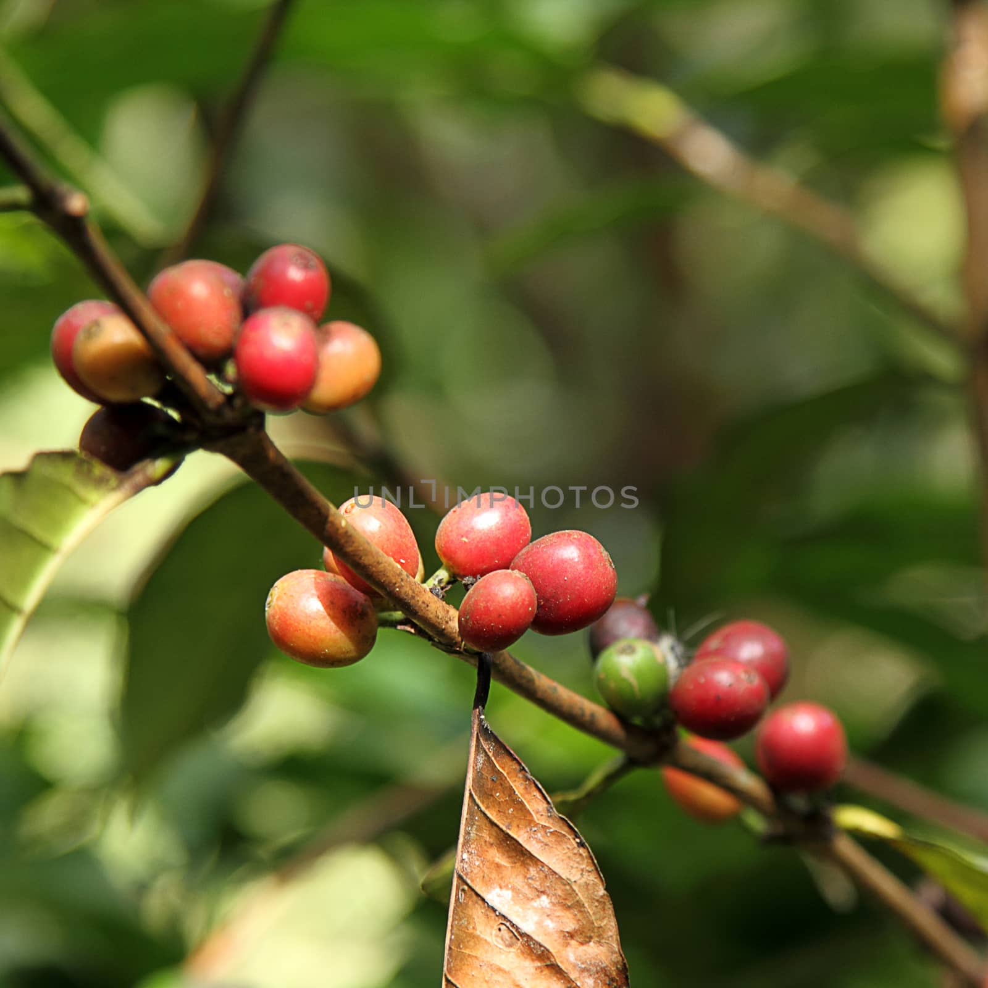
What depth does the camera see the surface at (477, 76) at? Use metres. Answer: Estimated at 0.423 m.
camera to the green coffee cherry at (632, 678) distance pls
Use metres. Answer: I'd estimate 0.222 m.
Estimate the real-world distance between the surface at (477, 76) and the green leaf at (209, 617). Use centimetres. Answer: ~17.4 cm
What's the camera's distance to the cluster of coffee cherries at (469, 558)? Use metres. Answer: Looks like 0.209 m.
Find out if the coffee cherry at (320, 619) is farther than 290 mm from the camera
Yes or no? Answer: No.
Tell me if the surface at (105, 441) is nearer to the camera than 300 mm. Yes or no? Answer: Yes.
